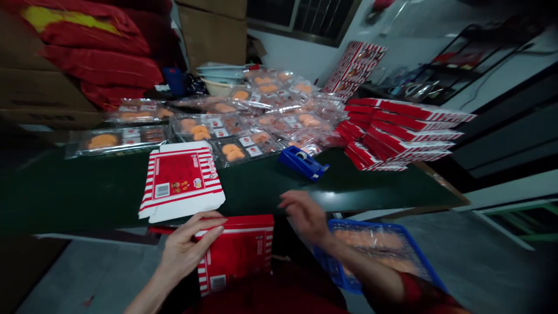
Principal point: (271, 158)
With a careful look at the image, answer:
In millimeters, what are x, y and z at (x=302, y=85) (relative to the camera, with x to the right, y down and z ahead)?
(154, -477, 681)

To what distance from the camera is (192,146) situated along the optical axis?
43.2cm

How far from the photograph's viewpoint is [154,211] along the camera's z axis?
0.28m

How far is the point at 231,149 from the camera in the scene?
452 millimetres

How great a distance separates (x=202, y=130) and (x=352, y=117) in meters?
0.55

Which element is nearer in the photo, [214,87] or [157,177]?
[157,177]

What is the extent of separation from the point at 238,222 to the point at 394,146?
0.45 metres

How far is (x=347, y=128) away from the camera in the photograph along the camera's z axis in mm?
567

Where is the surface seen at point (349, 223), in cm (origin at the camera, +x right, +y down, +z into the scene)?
(46.8, 50.7, 82.6)

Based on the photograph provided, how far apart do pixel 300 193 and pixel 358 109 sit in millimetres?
452

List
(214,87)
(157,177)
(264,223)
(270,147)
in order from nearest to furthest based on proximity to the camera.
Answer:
1. (264,223)
2. (157,177)
3. (270,147)
4. (214,87)

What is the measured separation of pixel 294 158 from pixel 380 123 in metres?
0.29

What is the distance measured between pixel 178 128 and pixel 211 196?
0.36 meters

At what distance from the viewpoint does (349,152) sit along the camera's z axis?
0.55 meters

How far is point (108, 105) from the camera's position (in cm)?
96.1

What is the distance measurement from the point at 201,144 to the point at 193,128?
0.10m

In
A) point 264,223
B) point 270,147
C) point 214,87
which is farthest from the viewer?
point 214,87

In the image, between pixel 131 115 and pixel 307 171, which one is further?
pixel 131 115

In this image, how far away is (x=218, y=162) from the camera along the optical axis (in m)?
0.41

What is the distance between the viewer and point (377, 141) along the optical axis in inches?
17.04

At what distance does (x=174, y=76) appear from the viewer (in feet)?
2.27

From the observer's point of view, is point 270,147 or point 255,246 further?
point 270,147

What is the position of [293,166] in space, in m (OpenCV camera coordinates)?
(0.069, 0.032, 0.426)
